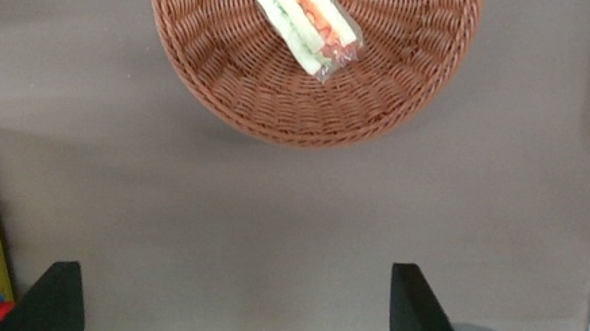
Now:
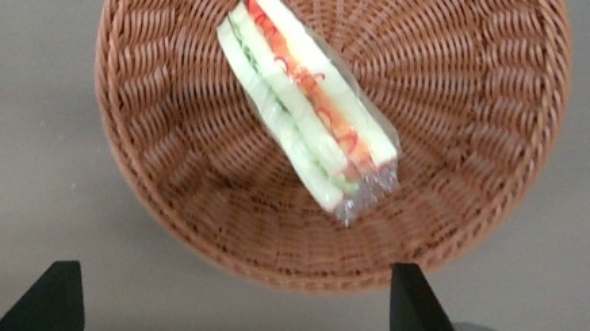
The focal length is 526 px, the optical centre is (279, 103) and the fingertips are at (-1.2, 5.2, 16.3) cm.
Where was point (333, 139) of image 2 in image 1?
[316, 30]
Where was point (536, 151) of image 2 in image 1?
[459, 47]
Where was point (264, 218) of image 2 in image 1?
[269, 97]
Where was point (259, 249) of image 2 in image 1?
[265, 117]
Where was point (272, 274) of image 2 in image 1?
[275, 134]
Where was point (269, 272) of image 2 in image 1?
[273, 132]
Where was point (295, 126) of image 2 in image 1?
[291, 22]
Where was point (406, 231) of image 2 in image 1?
[370, 105]
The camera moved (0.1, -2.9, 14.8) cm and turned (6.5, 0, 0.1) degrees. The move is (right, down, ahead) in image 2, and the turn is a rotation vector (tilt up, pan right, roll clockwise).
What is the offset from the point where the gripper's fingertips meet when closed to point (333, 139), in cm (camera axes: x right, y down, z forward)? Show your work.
Same point in image 1: (316, 30)
Lens distortion: small
Without the rotation = (316, 30) rotated by (-6.5, 0, -0.1) degrees = (316, 90)
Parallax in y = 90 - 139 = -49 px
Pixels from centre = 90 - 103 = -13 px
Depth = (focal length * move down - pixels from centre * move ahead) / parallax = (526 * (-2.9) - (-13) * 14.8) / (-49) = (-1525.4 - (-192.4)) / (-49) = -1333 / (-49) = 27.2 cm
Right of the camera = (x - centre x) * depth / focal length = (333 - 279) * 27.2 / 526 = 2.8 cm
Down from the camera = (y - centre y) * depth / focal length = (139 - 103) * 27.2 / 526 = 1.9 cm
From the fingertips = (right, down, depth) - fingertips = (2.8, 1.9, 27.2) - (-1.2, 5.2, 16.3) = (4.0, -3.3, 10.9) cm
Would the fingertips close on that exact spot? no
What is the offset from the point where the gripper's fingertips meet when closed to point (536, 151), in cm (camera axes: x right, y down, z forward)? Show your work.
Same point in image 1: (459, 47)
Lens distortion: small
Without the rotation = (459, 47) rotated by (-6.5, 0, -0.1) degrees = (458, 107)
Parallax in x = 458 - 536 = -78 px
Pixels from centre = 458 - 279 = 179 px
Depth = (focal length * move right - pixels from centre * move ahead) / parallax = (526 * 0.1 - 179 * 14.8) / (-78) = (52.6 - 2649.2) / (-78) = -2596.6 / (-78) = 33.3 cm
Right of the camera = (x - centre x) * depth / focal length = (536 - 279) * 33.3 / 526 = 16.3 cm
Down from the camera = (y - centre y) * depth / focal length = (151 - 103) * 33.3 / 526 = 3.0 cm
From the fingertips = (right, down, depth) - fingertips = (16.3, 3.0, 33.3) - (-1.2, 5.2, 16.3) = (17.5, -2.2, 17.0) cm
Would the fingertips close on that exact spot? no
